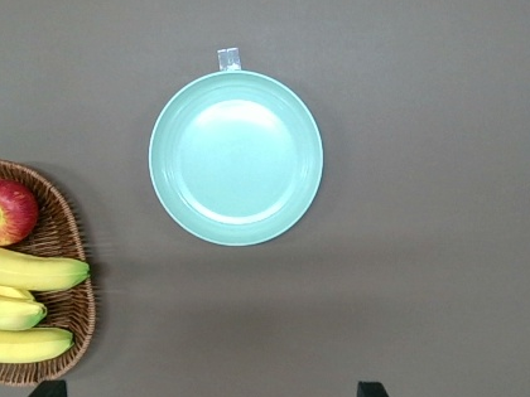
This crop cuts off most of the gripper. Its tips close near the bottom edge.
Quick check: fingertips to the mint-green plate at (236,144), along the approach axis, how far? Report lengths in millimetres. 413 mm
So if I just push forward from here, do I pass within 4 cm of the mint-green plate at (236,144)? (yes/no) no
